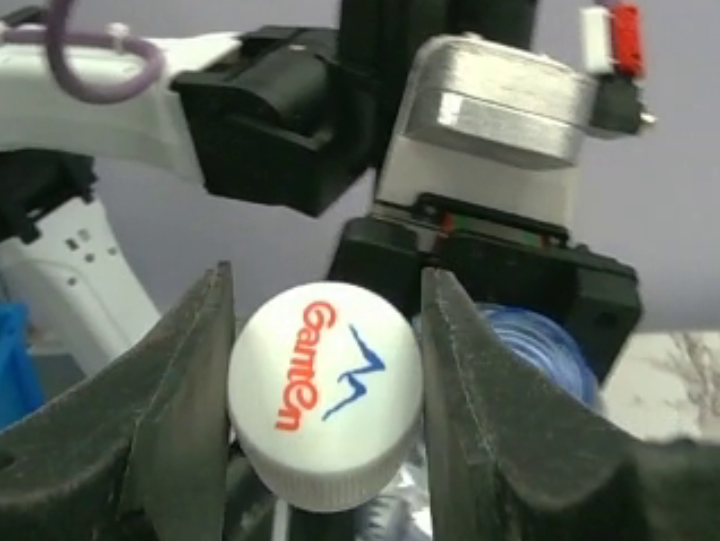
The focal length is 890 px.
Tell me the distance between the camera and the spot at pixel column 311, row 50. Reply in plain English.
The spot at pixel column 311, row 50 is at a depth of 37.3 cm.
Can you tell how far the spot at pixel column 417, row 410 is from the camera? Reply in plain English.
In this image, the depth of the spot at pixel column 417, row 410 is roughly 13.5 cm.
Give me the depth of the spot at pixel column 431, row 21. Reply in plain English.
Measured from the camera, the spot at pixel column 431, row 21 is 29.0 cm away.
How far back from the lens is the spot at pixel column 209, row 263? Reply in plain English.
The spot at pixel column 209, row 263 lies at roughly 88.6 cm from the camera.
Can you measure the spot at pixel column 417, row 410 to the spot at pixel column 431, row 21? Reply in plain English.
The Euclidean distance from the spot at pixel column 417, row 410 to the spot at pixel column 431, row 21 measures 18.8 cm.
